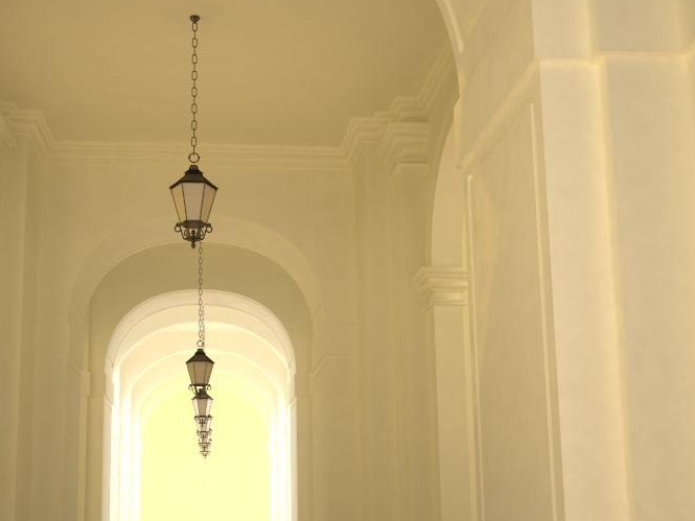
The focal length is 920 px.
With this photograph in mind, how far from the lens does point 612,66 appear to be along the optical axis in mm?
4712

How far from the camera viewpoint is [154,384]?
96.6ft

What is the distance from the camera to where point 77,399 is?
13.3 meters

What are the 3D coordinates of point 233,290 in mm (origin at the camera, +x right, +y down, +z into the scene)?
(-2186, 582, 17510)

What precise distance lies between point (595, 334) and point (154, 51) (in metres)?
7.62

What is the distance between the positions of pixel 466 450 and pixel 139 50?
5.95 metres

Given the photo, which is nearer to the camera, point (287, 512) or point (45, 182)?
point (45, 182)

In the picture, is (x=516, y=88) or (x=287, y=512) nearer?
(x=516, y=88)

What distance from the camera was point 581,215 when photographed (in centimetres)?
459

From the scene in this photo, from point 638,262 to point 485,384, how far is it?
1345 mm

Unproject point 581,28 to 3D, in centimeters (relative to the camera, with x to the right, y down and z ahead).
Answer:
(116, -114, 482)

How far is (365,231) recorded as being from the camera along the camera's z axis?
12515 millimetres

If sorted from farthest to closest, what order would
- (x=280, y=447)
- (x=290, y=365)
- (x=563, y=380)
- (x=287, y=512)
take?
(x=280, y=447) > (x=287, y=512) > (x=290, y=365) > (x=563, y=380)

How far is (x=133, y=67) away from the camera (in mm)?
11009

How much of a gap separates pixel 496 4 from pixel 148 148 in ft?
27.9

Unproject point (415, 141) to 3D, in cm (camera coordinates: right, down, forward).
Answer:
(84, -148, 1189)

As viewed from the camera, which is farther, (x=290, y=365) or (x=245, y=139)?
(x=290, y=365)

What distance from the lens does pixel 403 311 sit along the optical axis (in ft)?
37.9

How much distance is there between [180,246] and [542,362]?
13701 millimetres

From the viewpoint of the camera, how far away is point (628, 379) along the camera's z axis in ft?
14.1

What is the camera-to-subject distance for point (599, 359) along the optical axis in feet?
14.4

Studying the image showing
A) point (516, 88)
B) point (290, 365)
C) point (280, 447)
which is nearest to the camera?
point (516, 88)

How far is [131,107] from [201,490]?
92.9ft
